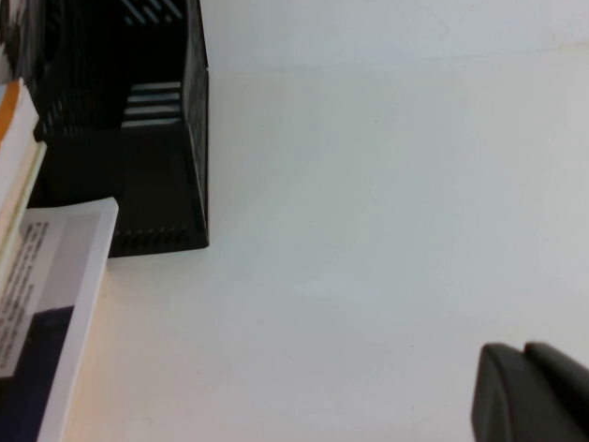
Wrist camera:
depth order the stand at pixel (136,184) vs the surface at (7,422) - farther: stand at pixel (136,184)
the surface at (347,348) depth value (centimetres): 30.9
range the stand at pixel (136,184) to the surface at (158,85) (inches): 10.3
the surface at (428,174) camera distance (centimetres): 43.4
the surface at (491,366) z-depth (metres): 0.107
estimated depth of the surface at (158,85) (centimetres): 56.8
